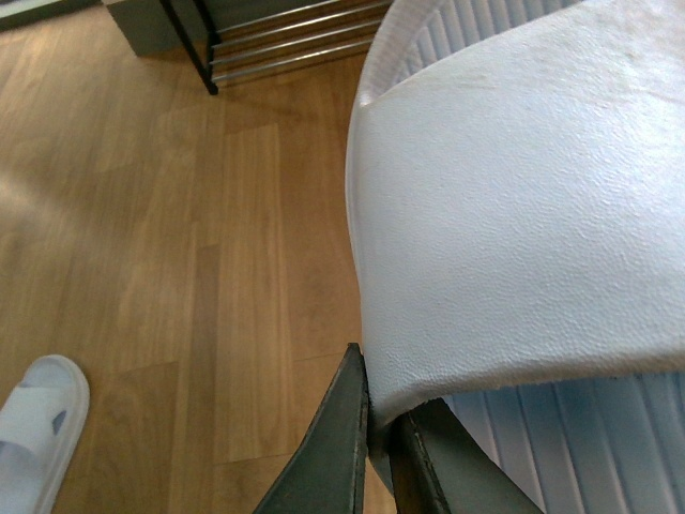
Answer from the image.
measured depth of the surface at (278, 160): 71.5 centimetres.
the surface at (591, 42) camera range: 7.2 centimetres.
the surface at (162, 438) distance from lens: 53.3 centimetres.
